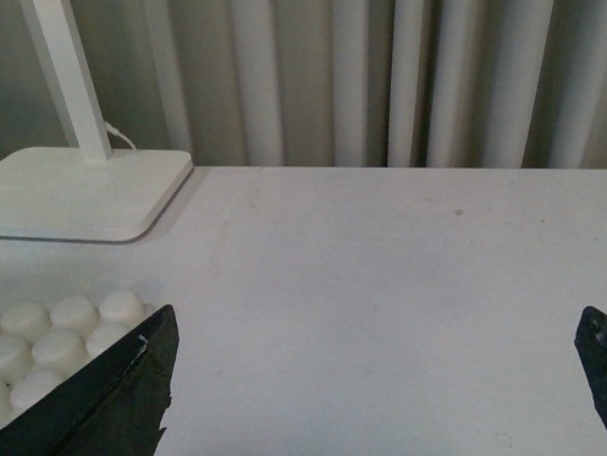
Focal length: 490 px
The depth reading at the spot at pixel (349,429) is 27.9 centimetres.
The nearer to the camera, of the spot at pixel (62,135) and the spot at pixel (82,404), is the spot at pixel (82,404).
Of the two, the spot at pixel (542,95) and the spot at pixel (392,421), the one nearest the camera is the spot at pixel (392,421).
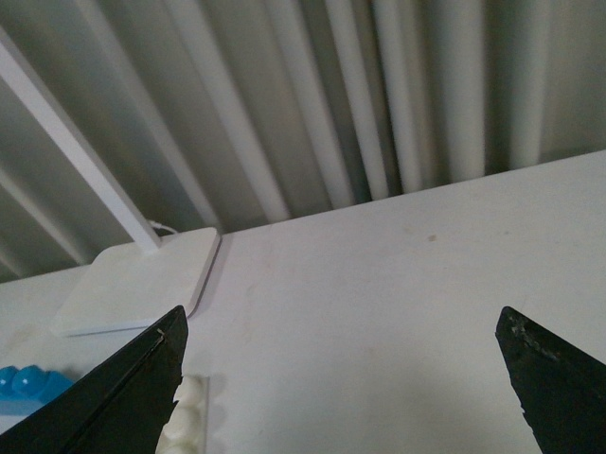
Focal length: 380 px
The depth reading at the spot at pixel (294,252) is 50.9 centimetres.
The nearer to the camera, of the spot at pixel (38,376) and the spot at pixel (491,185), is the spot at pixel (38,376).
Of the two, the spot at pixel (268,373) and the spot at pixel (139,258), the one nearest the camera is the spot at pixel (268,373).
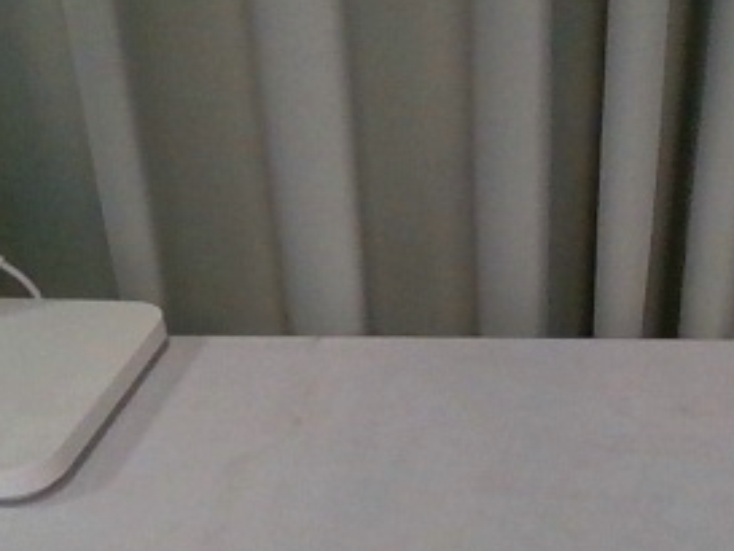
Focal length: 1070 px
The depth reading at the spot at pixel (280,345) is 60.2 centimetres.
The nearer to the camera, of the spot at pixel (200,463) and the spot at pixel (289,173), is the spot at pixel (200,463).
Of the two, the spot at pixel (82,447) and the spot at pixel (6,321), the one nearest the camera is the spot at pixel (82,447).
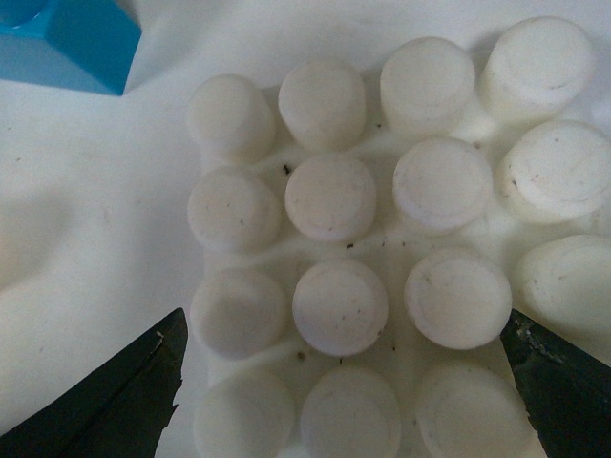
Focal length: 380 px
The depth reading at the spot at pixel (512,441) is 8.4 centimetres.
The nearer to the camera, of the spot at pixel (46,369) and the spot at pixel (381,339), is the spot at pixel (381,339).
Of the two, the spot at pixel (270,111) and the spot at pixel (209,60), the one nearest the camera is the spot at pixel (270,111).
